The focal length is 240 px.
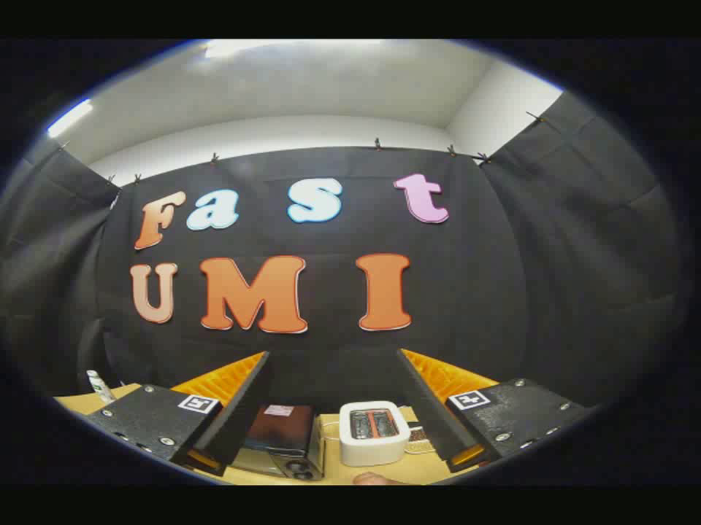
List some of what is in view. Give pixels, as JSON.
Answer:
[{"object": "white bottle", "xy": [98, 385]}, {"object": "white toaster", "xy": [374, 433]}, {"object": "oven", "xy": [283, 437]}]

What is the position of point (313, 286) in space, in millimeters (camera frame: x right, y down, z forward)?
(-115, 85, 738)

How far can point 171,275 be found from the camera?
0.705 m

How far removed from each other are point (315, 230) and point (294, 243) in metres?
0.085

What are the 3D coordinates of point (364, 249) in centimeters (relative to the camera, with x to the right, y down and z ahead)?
(4.5, -5.2, 79.6)

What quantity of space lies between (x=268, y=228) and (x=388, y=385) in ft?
2.379

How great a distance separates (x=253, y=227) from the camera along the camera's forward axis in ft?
2.583

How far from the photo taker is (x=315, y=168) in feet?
2.934

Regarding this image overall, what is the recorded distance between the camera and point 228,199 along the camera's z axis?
0.815 m

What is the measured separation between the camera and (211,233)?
768 mm

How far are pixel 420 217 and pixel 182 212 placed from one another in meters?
0.948

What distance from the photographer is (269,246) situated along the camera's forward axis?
2.527 feet

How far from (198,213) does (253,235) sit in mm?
281

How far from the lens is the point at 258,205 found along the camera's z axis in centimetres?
81.7

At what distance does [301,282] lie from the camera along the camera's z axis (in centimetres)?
73.7
